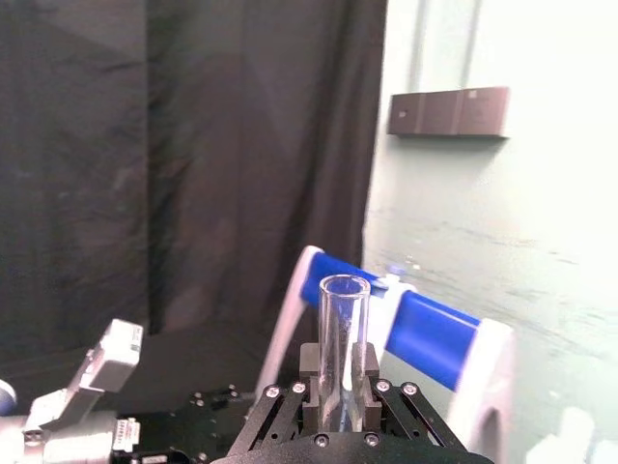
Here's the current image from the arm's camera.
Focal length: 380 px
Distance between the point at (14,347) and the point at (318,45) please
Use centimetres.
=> Around 81.8 centimeters
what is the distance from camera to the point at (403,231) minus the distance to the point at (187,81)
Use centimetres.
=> Around 19.6 centimeters
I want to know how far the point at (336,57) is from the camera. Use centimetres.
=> Around 82.3 centimeters
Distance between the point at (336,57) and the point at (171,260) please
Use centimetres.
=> Around 55.8 centimeters
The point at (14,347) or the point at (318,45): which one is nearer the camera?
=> The point at (14,347)
